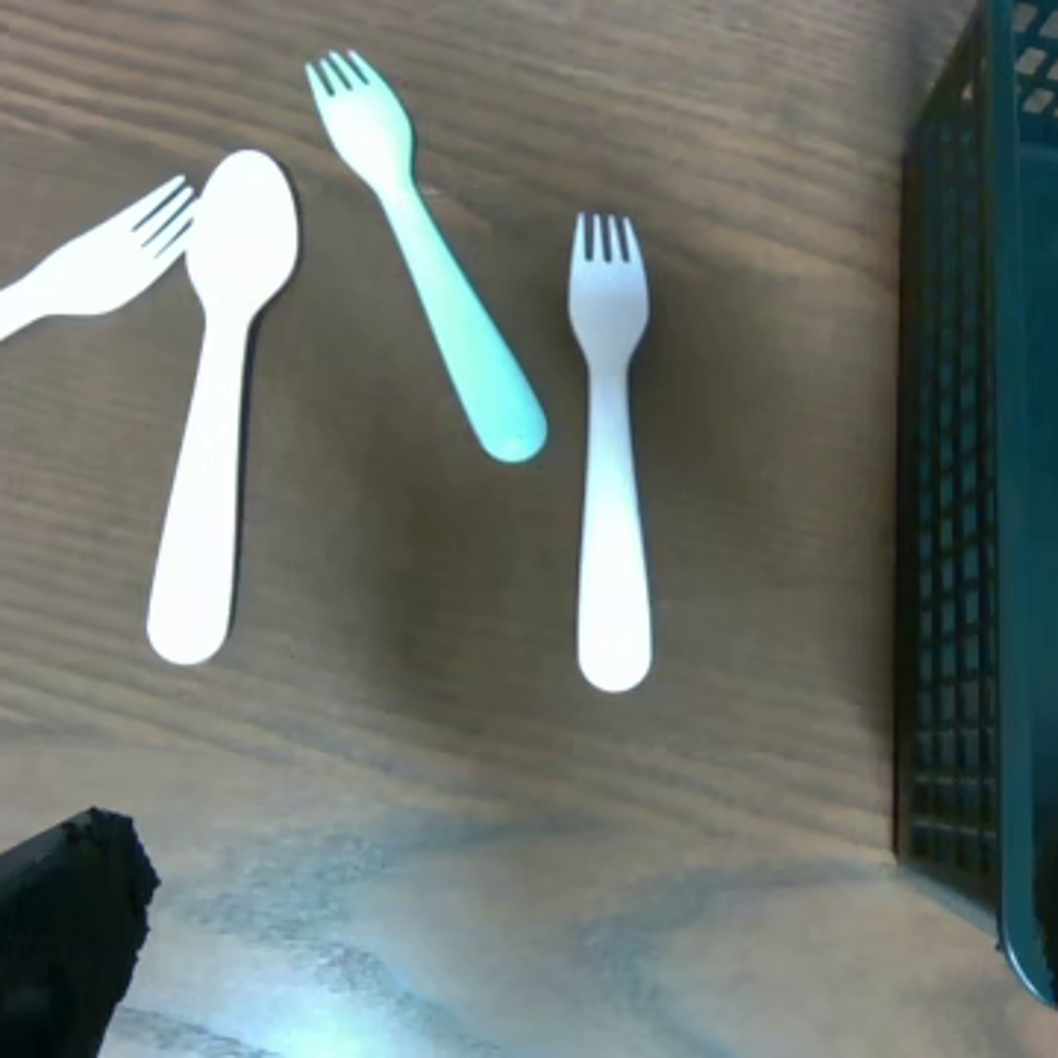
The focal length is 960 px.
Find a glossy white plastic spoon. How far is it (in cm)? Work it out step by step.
Location: (242, 245)
Opposite edges: (167, 659), (261, 153)
Size in pixels = √((261 - 167)² + (659 - 153)²) = 515 px
True size ≈ 16.6 cm
Distance from the camera = focal length · true size / size in pixels = 960 · 16.6 / 515 = 30.9 cm
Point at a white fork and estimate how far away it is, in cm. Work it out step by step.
Location: (609, 298)
Opposite edges: (609, 218), (613, 691)
Size in pixels = √((613 - 609)² + (691 - 218)²) = 473 px
True size ≈ 15.8 cm
Distance from the camera = focal length · true size / size in pixels = 960 · 15.8 / 473 = 32.1 cm
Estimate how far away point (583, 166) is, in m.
0.33
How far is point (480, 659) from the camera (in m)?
0.28
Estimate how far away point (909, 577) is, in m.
0.29
